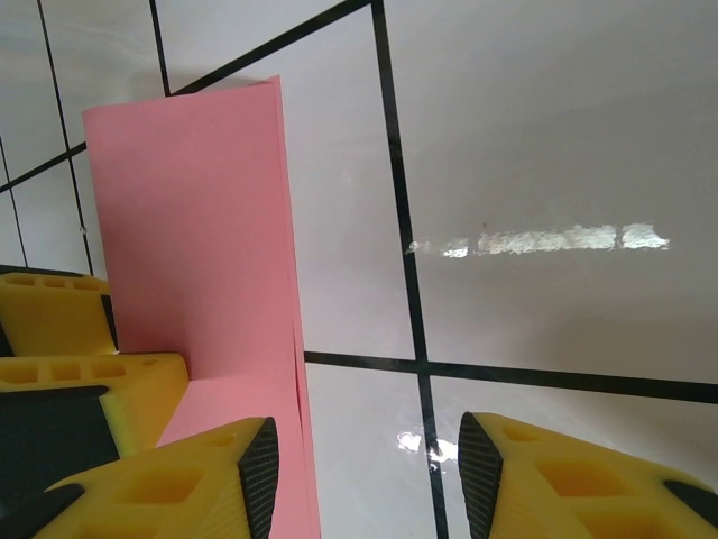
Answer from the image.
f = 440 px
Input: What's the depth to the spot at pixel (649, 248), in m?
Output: 0.088
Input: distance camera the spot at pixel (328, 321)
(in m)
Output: 0.142
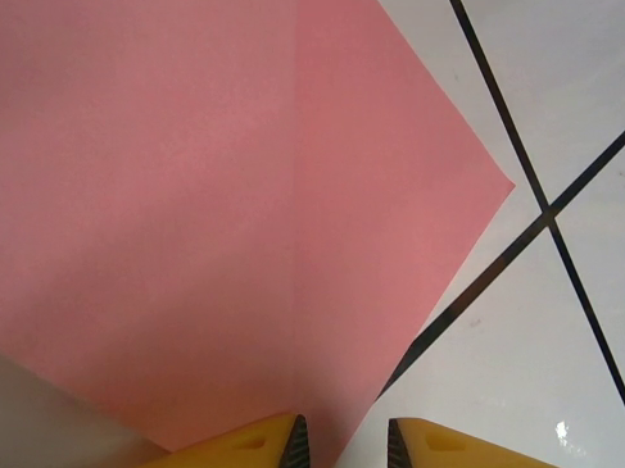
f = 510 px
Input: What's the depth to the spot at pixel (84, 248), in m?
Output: 0.080
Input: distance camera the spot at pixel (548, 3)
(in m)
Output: 0.145
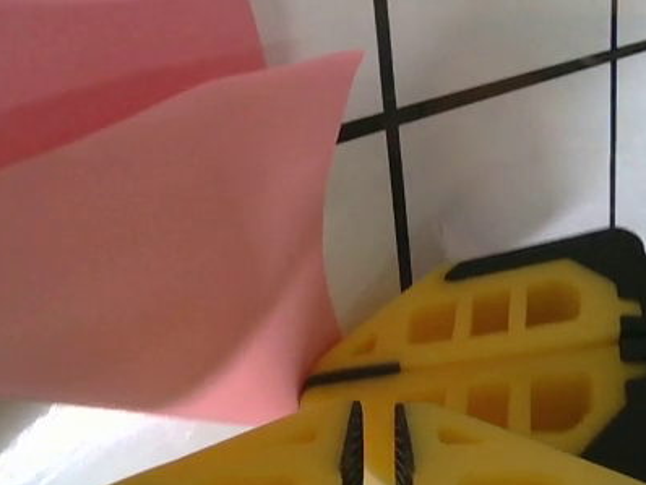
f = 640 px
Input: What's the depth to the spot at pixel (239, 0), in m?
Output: 0.107
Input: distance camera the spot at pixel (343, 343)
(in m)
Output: 0.134
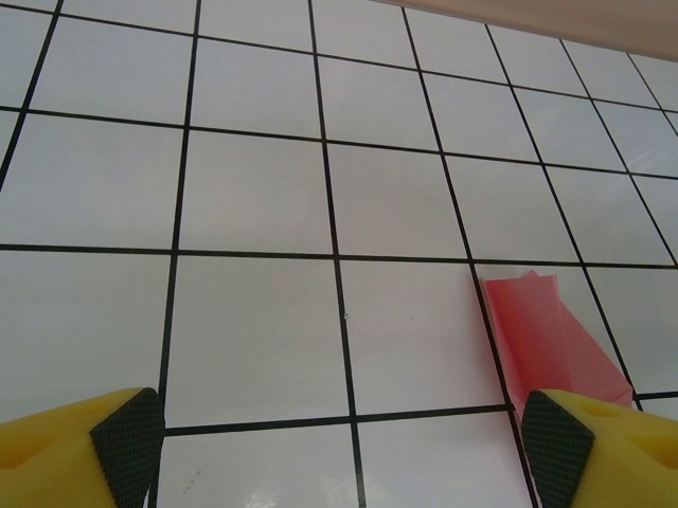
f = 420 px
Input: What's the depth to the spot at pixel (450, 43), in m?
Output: 0.425
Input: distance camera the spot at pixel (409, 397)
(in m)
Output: 0.242
